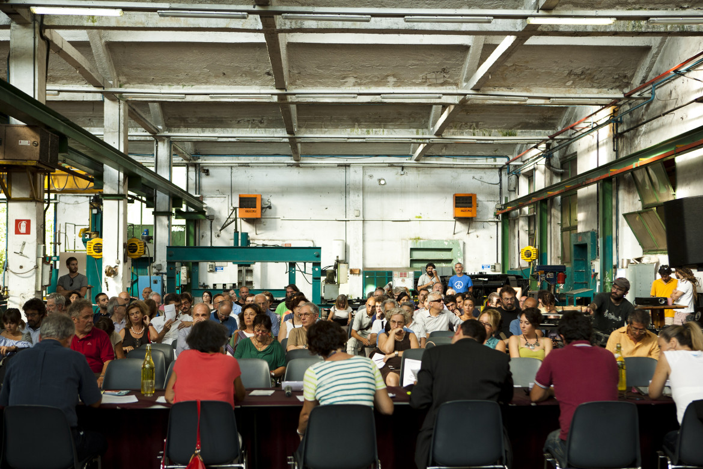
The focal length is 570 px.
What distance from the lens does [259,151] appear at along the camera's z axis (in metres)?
16.7

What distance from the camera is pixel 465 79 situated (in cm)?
1015

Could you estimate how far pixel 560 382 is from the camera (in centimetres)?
337

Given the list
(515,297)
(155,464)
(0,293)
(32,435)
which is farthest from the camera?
(0,293)

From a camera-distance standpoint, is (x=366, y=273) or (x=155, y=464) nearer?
(x=155, y=464)

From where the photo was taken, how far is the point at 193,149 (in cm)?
1658

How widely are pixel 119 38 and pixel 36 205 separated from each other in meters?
3.66

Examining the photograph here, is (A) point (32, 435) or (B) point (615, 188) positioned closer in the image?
(A) point (32, 435)

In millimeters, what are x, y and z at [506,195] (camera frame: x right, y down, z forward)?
(4706, -1197, 17297)

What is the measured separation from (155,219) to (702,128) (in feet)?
37.5

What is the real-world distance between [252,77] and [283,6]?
3827 mm

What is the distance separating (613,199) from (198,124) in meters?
9.45

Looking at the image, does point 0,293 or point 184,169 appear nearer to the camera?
point 0,293

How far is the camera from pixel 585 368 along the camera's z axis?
333 cm

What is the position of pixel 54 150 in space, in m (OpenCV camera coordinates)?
(-3.65, -1.04, 6.99)

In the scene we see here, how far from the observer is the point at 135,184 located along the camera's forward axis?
35.7 ft

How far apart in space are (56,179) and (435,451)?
13.0 metres

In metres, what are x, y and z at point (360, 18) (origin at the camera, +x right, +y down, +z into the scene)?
(0.11, -2.68, 7.05)

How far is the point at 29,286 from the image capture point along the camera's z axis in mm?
7293

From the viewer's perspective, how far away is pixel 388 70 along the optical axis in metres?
10.3

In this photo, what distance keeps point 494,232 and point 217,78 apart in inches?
399

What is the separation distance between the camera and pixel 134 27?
7.75 meters

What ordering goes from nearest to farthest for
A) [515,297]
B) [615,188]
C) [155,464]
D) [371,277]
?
1. [155,464]
2. [515,297]
3. [615,188]
4. [371,277]
